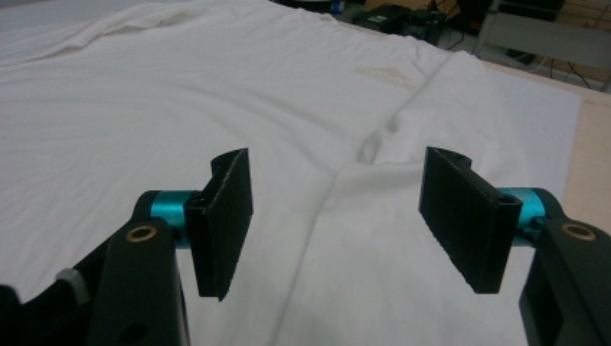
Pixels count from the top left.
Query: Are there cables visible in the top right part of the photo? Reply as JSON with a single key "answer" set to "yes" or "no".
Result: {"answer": "yes"}
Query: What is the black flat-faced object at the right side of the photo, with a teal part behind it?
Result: A gripper finger
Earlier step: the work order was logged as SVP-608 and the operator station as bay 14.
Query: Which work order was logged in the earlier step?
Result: The work order logged was SVP-608.
Query: Tell me the distance from the camera to the cloth @ [180, 87]. (Unit: centimeters)
Result: About 33.7 cm.
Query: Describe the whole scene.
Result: A white piece of fabric lies spread over a work surface, with a few folds and creases running across it. Two black gripper fingers with teal parts reach in from the left and right in the foreground. Behind the surface there is some dark equipment and a few cables.
Query: Determine whether the spot at pixel [224, 245] is positioned farther from the camera than the spot at pixel [502, 94]. True or false?
Result: False.
